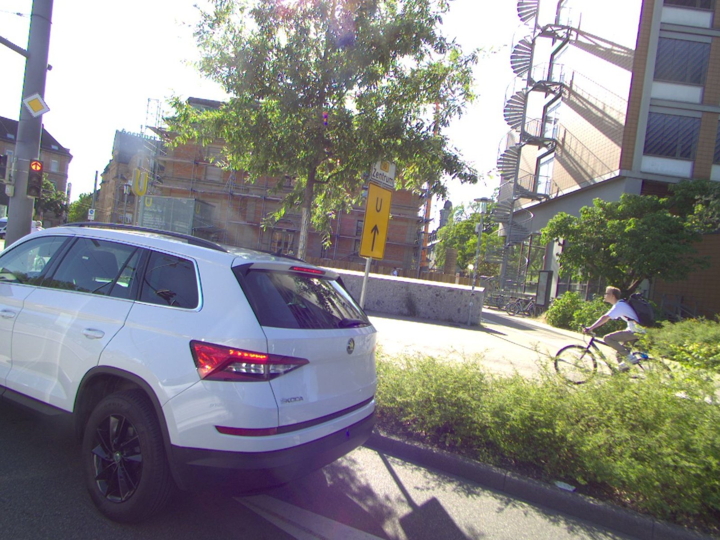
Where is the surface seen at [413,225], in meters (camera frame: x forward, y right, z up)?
(34.58, 4.02, 3.27)

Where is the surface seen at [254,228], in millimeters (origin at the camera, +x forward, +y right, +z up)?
(33515, -8115, 3061)

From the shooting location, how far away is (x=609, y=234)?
66.4ft

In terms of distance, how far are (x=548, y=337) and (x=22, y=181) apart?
1655 centimetres

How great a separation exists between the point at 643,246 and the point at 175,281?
20590mm

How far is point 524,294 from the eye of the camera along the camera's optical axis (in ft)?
107

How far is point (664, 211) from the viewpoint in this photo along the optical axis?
19101mm

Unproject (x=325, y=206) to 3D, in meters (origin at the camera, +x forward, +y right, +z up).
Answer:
(6.82, -0.55, 0.93)

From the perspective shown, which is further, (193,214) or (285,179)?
(193,214)

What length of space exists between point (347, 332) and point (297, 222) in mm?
30964

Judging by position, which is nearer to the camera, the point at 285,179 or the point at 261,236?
the point at 285,179

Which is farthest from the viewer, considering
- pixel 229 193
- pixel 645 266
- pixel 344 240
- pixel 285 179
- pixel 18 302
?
pixel 344 240

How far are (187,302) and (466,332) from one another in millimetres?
11842

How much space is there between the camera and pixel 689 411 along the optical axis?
3915mm

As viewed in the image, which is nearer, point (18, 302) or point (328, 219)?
point (18, 302)

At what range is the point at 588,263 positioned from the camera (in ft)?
71.5

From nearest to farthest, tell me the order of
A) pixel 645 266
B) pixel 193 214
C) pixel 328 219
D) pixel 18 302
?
pixel 18 302
pixel 328 219
pixel 645 266
pixel 193 214

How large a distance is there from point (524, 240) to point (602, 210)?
8910 mm

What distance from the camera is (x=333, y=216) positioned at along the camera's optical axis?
7.67 m

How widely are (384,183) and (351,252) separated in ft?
94.2

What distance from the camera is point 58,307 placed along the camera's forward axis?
9.25 ft

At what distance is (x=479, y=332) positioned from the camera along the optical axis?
14.0 metres

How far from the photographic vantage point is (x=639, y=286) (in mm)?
21436
